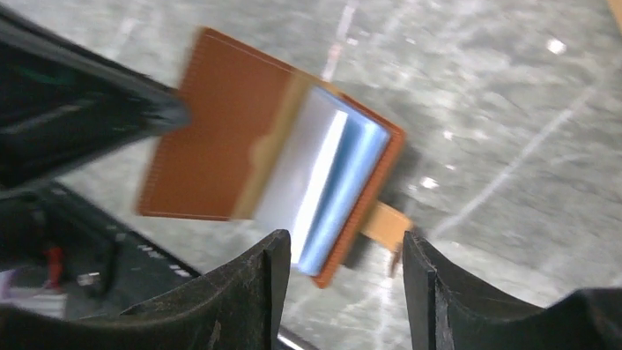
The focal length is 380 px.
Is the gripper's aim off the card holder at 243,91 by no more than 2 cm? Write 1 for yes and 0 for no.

0

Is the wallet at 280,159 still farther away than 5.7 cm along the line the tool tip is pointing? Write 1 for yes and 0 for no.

1

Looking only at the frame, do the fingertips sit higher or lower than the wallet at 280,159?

In the frame, the fingertips appear lower than the wallet at 280,159.

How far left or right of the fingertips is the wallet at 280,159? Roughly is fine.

I'd say 4 cm to the left.

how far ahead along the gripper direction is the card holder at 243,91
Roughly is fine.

About 8 cm.

